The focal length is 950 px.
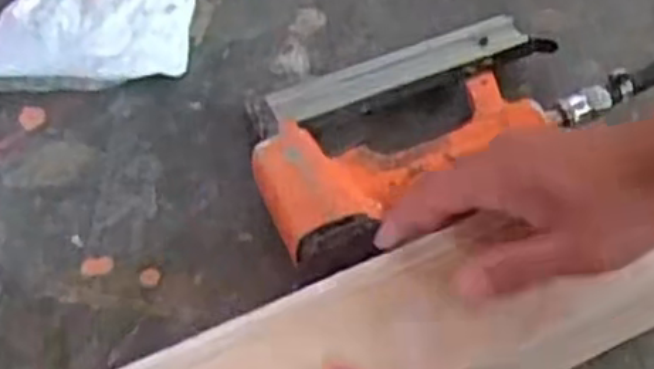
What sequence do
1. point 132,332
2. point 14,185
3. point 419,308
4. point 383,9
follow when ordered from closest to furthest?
point 419,308 → point 132,332 → point 14,185 → point 383,9

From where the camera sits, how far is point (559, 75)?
714 millimetres

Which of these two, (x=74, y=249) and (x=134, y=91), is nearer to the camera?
(x=74, y=249)

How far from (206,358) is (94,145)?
0.244 m

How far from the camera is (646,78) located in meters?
0.644

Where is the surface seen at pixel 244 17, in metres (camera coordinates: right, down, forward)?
(-0.064, -0.129, 0.736)

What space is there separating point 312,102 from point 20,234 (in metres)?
0.217

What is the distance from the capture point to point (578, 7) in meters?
0.768

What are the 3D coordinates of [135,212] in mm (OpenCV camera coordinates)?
(-129, 19, 644)

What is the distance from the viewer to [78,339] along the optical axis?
59.6cm

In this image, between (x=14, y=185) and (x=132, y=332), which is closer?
(x=132, y=332)

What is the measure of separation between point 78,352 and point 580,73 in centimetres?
41.4

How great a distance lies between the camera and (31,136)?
2.242ft

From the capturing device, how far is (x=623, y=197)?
0.476 m

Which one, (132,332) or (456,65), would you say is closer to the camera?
(132,332)

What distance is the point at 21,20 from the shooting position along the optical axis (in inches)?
28.11

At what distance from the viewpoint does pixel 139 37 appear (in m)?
0.697

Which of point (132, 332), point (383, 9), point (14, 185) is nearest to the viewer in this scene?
point (132, 332)

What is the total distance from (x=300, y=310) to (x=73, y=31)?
1.023ft

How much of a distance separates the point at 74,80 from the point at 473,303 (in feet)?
1.222

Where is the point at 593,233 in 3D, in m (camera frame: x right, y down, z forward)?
(0.135, 0.025, 0.476)

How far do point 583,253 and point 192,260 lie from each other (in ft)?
0.863

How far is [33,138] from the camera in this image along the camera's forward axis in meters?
0.683
